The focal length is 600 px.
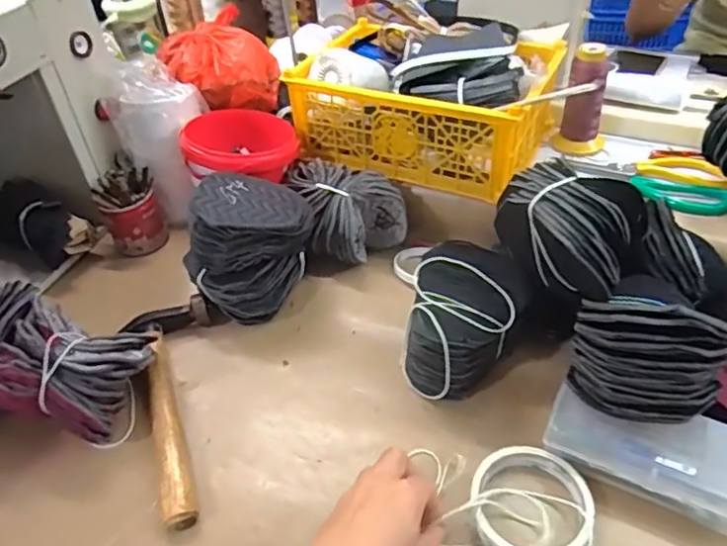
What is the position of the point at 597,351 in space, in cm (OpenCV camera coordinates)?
(17.5, 5.9, 44.7)

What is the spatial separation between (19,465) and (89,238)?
0.282 meters

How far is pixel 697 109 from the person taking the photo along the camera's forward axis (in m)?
0.723

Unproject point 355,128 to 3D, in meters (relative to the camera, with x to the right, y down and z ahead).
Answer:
(-0.010, -0.165, 0.681)

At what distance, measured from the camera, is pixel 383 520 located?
1.294 ft

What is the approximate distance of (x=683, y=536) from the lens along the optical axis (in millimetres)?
448

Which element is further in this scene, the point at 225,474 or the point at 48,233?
the point at 48,233

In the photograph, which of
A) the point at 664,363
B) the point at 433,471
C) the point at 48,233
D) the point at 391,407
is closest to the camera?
the point at 664,363

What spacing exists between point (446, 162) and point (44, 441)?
0.478 m

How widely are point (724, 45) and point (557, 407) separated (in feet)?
2.786

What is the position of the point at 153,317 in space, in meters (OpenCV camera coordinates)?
(-0.220, 0.046, 0.628)

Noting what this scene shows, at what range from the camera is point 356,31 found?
0.778 meters

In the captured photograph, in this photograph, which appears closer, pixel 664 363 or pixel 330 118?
pixel 664 363

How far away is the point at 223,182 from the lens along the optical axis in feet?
1.972

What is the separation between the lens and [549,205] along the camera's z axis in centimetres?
47.3

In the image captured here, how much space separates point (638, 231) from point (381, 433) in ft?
0.905

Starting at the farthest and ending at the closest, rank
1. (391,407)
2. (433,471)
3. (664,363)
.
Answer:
(391,407) → (433,471) → (664,363)

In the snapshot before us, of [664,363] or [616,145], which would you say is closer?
[664,363]

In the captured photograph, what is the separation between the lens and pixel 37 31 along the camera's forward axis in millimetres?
607

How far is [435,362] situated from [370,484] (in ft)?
0.435

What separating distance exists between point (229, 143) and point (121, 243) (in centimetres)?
17.6

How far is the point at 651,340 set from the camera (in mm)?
423

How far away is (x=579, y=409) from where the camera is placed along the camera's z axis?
0.478 metres
